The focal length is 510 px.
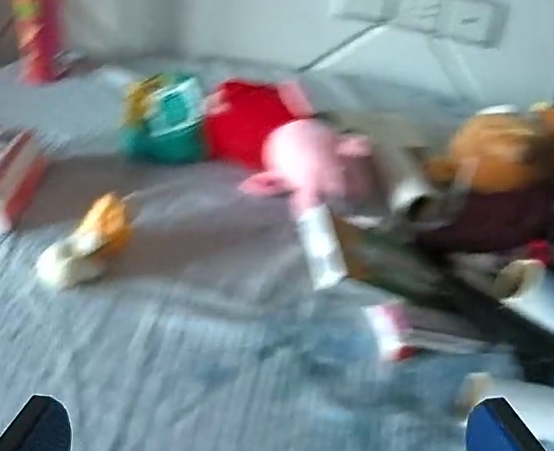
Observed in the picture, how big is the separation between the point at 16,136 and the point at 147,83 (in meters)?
0.20

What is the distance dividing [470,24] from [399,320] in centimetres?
55.9

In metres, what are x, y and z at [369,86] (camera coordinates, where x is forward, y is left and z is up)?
(0.785, -0.145, 0.220)

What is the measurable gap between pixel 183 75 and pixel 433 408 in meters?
0.49

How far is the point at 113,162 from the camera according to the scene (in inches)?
22.68

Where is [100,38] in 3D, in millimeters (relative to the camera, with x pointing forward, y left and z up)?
(793, 295, 317)

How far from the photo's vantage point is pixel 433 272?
1.558 feet

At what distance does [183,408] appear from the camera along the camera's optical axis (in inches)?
14.67

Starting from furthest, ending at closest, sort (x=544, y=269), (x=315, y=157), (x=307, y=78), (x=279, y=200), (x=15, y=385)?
(x=307, y=78), (x=279, y=200), (x=315, y=157), (x=544, y=269), (x=15, y=385)

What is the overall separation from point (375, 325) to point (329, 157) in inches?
6.44

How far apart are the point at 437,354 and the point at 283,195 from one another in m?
0.24

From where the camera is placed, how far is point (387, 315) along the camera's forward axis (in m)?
0.42

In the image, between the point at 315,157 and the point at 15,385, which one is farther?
the point at 315,157

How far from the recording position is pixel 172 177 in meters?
0.57

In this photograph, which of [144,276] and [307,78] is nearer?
[144,276]

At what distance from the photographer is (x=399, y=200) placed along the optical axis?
54.1cm

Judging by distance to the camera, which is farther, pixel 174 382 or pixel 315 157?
pixel 315 157

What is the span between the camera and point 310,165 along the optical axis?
19.42 inches

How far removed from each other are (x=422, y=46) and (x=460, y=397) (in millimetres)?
575

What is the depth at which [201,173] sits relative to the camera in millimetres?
577

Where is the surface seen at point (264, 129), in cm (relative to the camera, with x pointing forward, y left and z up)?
(53.1, 1.2, 10.0)

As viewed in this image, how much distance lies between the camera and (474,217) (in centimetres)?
50.9

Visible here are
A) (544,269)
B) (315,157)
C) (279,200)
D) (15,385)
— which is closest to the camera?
(15,385)
